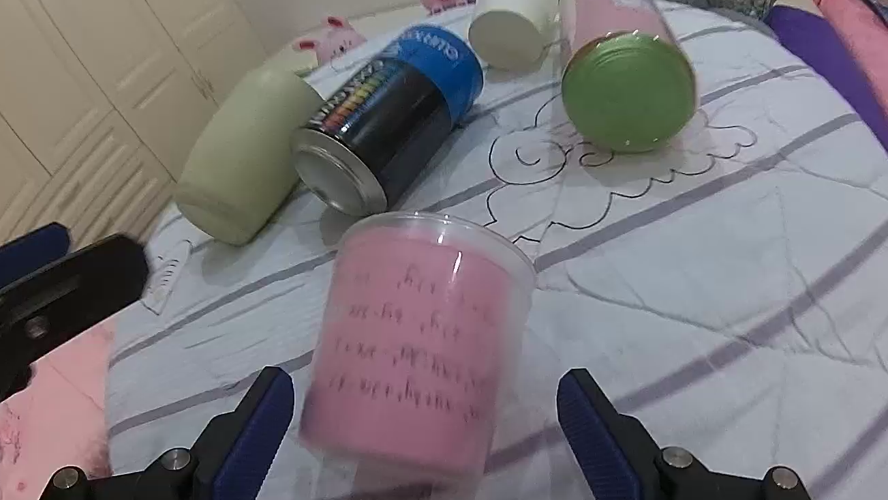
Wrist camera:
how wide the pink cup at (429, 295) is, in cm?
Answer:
6 centimeters
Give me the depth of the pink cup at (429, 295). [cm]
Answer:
11 centimeters
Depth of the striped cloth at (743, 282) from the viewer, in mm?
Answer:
123 millimeters
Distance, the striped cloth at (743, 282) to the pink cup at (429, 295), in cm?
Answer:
12 centimeters
